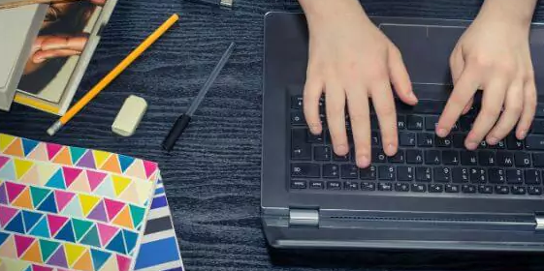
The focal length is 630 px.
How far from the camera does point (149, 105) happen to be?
834 millimetres

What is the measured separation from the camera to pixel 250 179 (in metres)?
0.81

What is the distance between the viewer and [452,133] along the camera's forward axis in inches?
31.2

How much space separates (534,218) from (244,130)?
379 mm

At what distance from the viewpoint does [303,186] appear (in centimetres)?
77

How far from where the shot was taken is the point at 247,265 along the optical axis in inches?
30.7

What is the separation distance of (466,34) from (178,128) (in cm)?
40

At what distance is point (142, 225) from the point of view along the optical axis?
30.3 inches

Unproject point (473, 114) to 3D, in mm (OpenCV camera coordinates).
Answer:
(261, -27, 807)

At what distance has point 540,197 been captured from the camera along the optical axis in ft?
2.54

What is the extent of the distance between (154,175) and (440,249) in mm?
353

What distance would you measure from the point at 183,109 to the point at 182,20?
132 mm

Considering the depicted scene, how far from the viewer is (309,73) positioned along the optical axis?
0.81m

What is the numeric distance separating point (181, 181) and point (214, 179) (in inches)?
1.6

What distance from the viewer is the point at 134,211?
775 millimetres

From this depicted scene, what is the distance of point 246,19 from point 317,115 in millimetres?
188

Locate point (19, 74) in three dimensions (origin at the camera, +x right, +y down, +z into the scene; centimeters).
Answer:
(-31, -8, 81)

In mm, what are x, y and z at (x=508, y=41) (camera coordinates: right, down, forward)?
(314, -125, 821)
